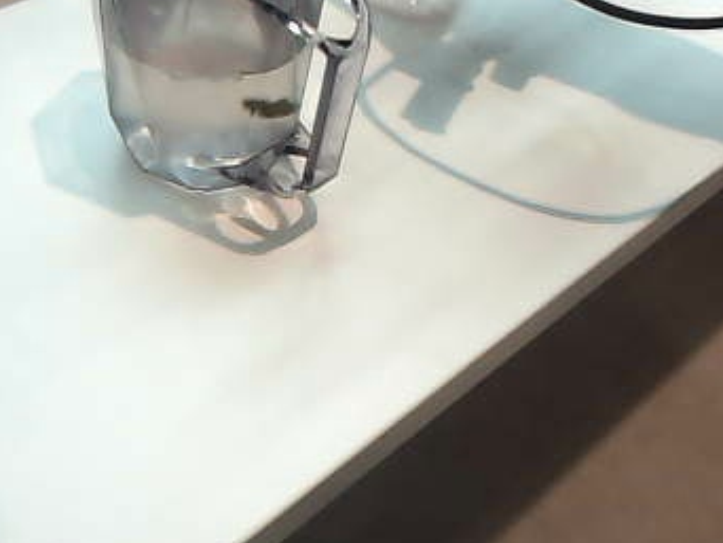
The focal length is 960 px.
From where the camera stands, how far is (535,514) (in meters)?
1.108

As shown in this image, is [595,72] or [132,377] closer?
[132,377]

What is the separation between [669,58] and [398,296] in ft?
0.662

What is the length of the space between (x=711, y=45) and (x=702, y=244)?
3.316 ft

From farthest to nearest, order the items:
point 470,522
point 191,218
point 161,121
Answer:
point 470,522
point 191,218
point 161,121

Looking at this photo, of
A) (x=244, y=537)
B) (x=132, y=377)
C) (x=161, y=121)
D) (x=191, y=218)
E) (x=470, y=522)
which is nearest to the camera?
(x=244, y=537)

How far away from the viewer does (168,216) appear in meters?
0.348

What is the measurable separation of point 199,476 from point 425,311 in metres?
0.098

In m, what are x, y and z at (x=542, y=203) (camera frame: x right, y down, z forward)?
(0.071, -0.027, 0.376)

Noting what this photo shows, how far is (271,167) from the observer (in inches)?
13.52

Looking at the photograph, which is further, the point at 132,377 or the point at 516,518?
the point at 516,518

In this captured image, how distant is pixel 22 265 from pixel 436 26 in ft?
0.714

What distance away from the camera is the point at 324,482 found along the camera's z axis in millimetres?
294

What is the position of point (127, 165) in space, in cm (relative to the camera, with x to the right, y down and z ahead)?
(-8.8, -4.0, 36.0)

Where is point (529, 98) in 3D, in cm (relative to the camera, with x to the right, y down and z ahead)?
(7.3, -7.6, 41.6)

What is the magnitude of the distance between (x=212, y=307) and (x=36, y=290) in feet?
0.190

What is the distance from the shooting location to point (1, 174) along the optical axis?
13.77 inches

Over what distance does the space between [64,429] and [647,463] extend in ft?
3.274

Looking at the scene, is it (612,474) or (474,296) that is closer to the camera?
(474,296)

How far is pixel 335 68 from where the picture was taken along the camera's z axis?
0.283 meters

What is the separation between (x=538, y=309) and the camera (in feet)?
1.125

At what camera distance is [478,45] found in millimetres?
434

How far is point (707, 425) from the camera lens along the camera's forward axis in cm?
121.2
